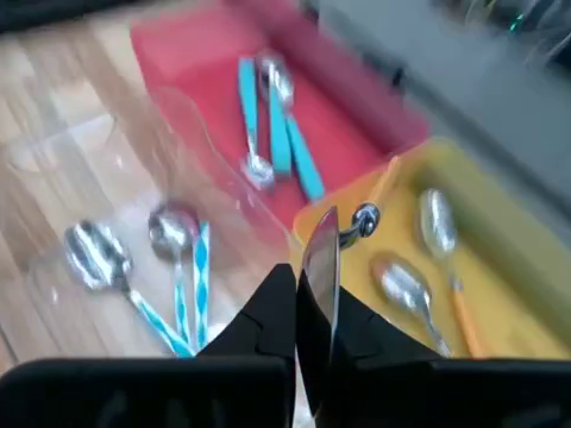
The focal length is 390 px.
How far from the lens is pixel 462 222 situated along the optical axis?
0.384m

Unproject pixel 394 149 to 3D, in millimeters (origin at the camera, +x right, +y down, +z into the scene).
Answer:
(112, -67, 409)

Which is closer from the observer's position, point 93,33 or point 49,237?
point 49,237

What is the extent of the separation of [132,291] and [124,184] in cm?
11.1

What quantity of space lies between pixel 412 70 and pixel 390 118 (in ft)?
5.644

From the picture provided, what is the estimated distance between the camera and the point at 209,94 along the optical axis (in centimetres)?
43.9

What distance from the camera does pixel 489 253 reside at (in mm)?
372

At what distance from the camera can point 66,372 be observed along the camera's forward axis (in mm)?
33

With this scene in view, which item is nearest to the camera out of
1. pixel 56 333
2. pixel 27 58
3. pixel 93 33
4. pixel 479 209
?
pixel 56 333

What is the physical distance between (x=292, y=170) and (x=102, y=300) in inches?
8.50

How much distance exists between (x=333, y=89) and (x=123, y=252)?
292 millimetres

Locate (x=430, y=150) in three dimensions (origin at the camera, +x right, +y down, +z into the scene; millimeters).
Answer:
(135, -60, 372)

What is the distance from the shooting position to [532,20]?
1948mm

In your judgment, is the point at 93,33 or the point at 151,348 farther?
the point at 93,33

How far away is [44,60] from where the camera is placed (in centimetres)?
42.2

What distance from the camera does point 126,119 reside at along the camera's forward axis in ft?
1.308

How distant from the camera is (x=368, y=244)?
1.230 feet
